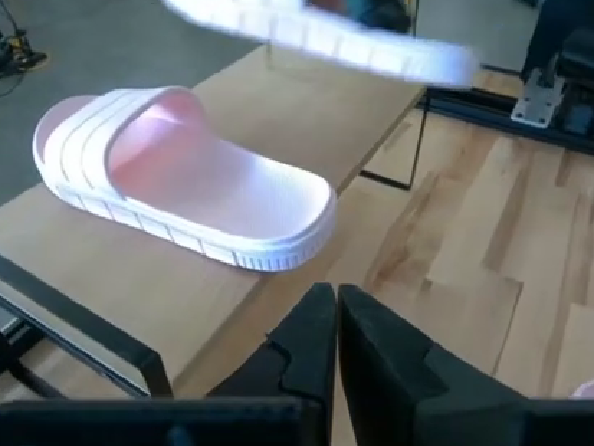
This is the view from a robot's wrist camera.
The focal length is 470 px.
The camera is separated from the pink slide at (137, 164) by three hundred twenty-two millimetres.
With the gripper as reference, the pink slide at (137, 164) sits to the left.
